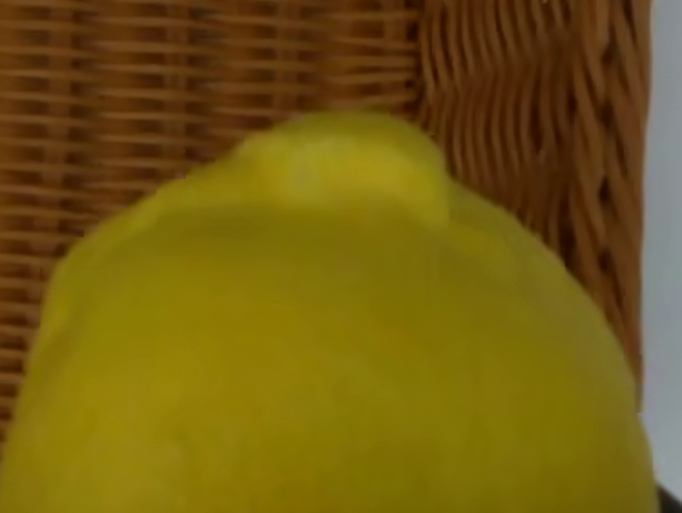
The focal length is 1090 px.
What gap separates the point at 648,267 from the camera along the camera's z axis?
29.2cm

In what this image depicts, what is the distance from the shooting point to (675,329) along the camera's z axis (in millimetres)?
292

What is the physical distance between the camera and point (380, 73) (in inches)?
10.79

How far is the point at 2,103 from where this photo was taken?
0.848 ft

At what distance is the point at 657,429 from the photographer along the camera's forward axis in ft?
0.96

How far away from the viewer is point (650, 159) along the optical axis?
0.957 feet
